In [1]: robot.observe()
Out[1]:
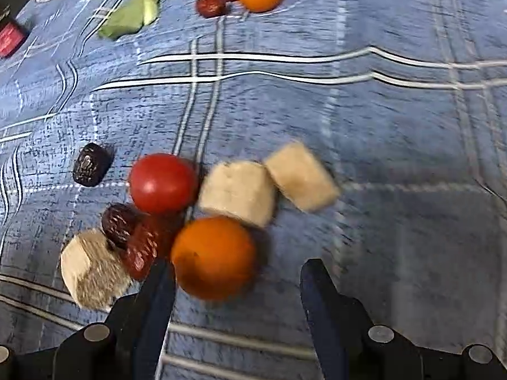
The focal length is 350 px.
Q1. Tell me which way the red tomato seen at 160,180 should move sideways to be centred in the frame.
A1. right

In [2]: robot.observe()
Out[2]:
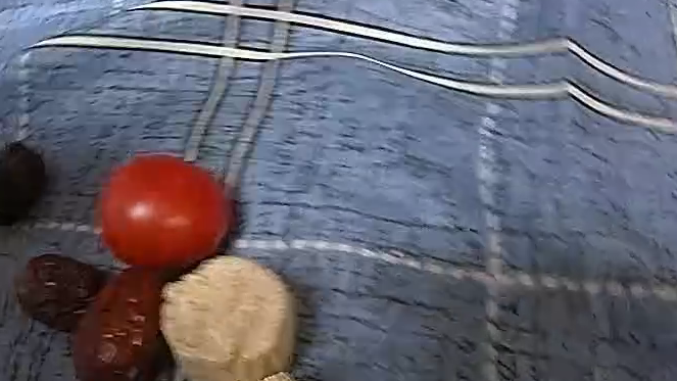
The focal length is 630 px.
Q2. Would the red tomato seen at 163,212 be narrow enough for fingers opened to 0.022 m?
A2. no

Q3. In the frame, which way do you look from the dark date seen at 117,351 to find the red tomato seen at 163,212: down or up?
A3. up

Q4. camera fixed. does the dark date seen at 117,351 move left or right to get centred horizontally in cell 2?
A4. right

